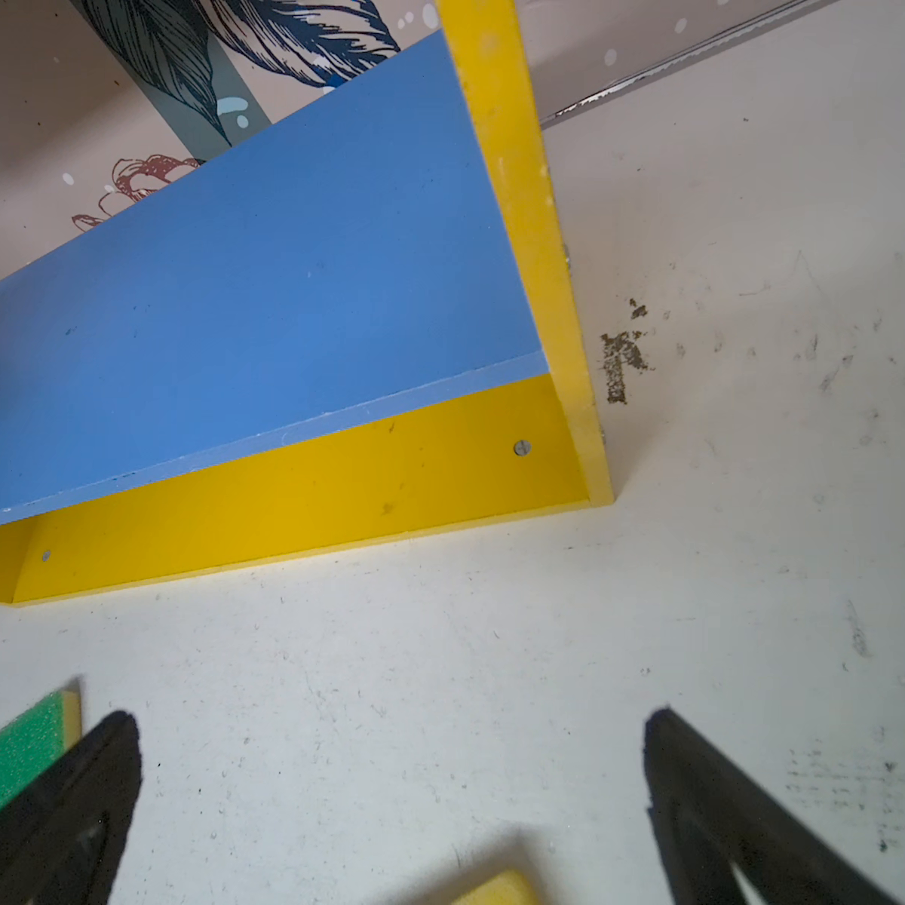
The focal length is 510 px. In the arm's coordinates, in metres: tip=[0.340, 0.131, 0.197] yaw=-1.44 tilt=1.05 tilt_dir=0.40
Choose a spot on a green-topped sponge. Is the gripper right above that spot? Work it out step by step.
Green-topped sponge: pixel (19, 752)
Spot straight below the gripper: (554, 745)
Gap right in the image ~ -0.368 m
Gap up in the image ~ 0.001 m
Image right, in the arm's axes = (cos(yaw), sin(yaw)) = (cos(-1.44), sin(-1.44)) = (0.130, -0.991)
Image up, in the arm's axes = (-sin(yaw), cos(yaw)) = (0.991, 0.130)
Move = gap right * image right + gap up * image up = -0.368 * (0.130, -0.991) + 0.001 * (0.991, 0.130) = (-0.047, 0.365) m
Target = tip + move = (0.340, 0.131) + (-0.047, 0.365) = (0.293, 0.496) m
Length of the move = sqrt((-0.047)**2 + 0.365**2) = 0.368 m
Lined up (within 0.02 m)? 0.368 >= 0.02, so no
